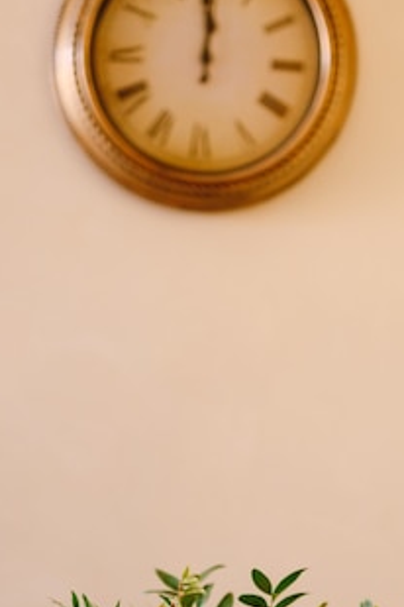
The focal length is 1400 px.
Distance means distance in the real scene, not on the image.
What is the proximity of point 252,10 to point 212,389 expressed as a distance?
69 centimetres

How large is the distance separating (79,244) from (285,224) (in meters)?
0.38

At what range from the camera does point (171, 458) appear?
8.06 ft

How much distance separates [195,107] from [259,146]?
0.14 metres

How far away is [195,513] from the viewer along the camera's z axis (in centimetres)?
245

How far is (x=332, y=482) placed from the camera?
8.21 ft

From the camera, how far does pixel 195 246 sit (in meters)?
2.52

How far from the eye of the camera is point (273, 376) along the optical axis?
2515 millimetres

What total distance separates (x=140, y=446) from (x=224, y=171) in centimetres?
51

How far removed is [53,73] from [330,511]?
3.01 ft

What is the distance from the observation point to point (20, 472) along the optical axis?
241cm

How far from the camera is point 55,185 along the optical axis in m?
2.50

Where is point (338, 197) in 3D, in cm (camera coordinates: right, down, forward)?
(25, -19, 258)

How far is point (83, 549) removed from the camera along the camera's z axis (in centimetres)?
240

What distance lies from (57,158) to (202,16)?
14.5 inches

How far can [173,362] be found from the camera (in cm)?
249

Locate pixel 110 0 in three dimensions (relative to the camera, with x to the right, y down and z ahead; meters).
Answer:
(-0.16, -0.53, 2.52)

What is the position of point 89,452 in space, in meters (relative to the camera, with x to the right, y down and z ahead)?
(-0.20, 0.26, 2.44)
